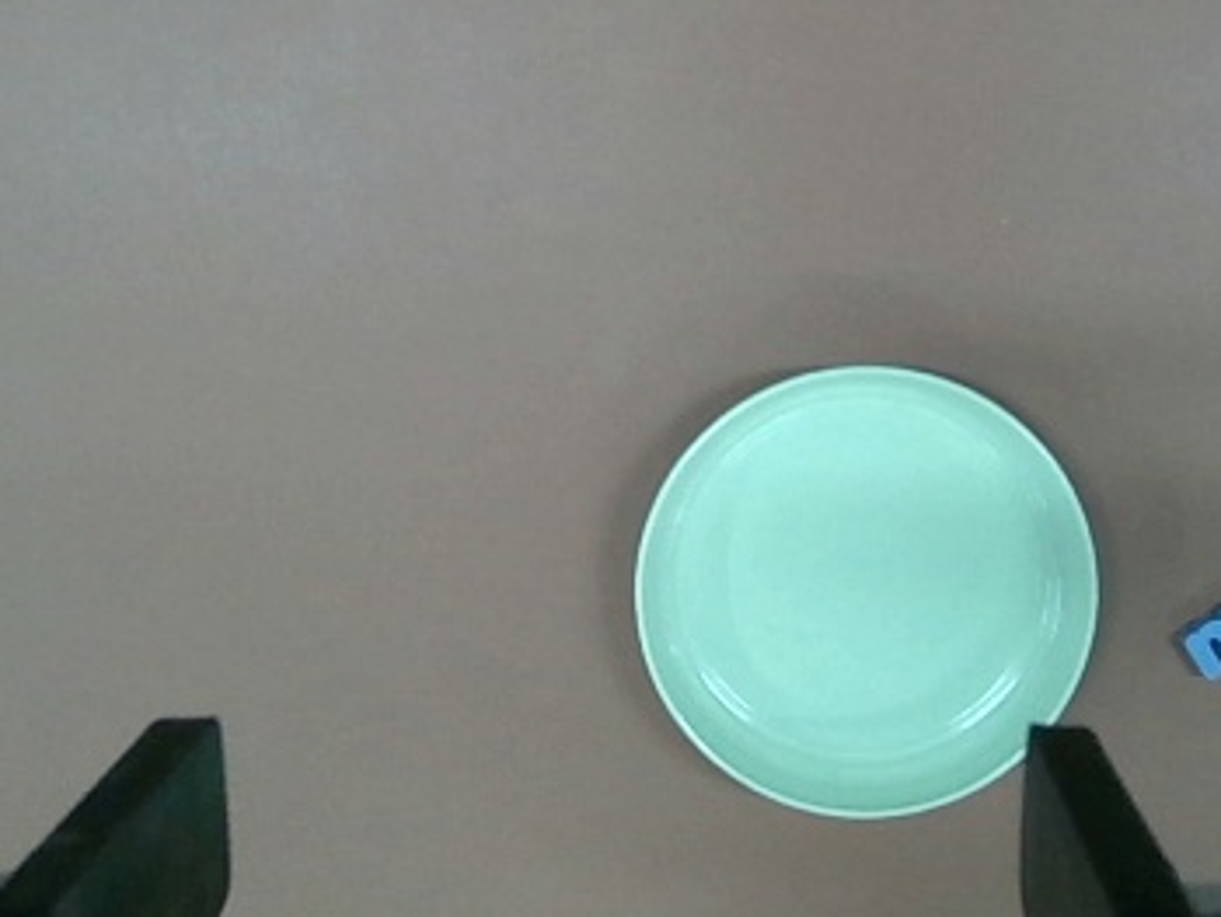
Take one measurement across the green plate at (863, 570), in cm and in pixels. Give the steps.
Real span ≈ 20.0 cm
Opposite edges: (705, 753), (1028, 431)
Span in pixels = √((1028 − 705)² + (753 − 431)²) = 456 px
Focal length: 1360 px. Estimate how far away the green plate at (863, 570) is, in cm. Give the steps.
Distance from the camera = focal length × real span ÷ span in pixels = 1360 × 20.0 ÷ 456 = 59.6 cm
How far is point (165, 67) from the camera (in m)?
0.60
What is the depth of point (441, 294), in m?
0.60
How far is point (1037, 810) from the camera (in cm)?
14.0
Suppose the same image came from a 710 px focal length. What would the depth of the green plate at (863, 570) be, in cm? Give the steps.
Distance from the camera = focal length × real span ÷ span in pixels = 710 × 20.0 ÷ 456 = 31.1 cm
